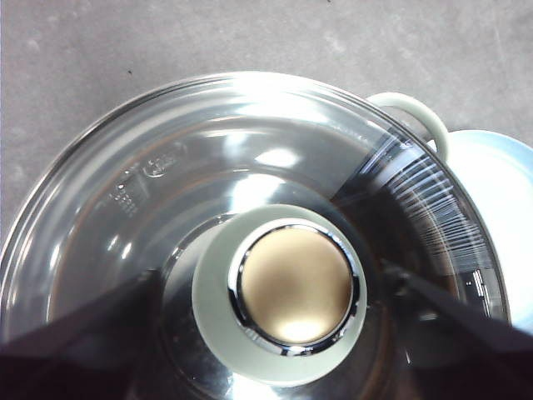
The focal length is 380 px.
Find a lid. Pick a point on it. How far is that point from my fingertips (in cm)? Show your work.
Where the fingertips would meet: pixel (272, 276), depth ≈ 13.3 cm
Lid: pixel (169, 182), depth ≈ 22.2 cm
Ahead = object depth - fingertip depth = 22.2 - 13.3 = 8.9 cm
Right of the fingertips ≈ -6.1 cm
Down from the fingertips ≈ -3.7 cm
Distance = √(ahead² + right² + down²) = √(8.9² + (-6.1)² + (-3.7)²) = 11.4 cm
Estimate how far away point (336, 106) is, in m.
0.217
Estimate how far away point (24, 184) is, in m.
0.318
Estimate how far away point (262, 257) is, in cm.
13.5
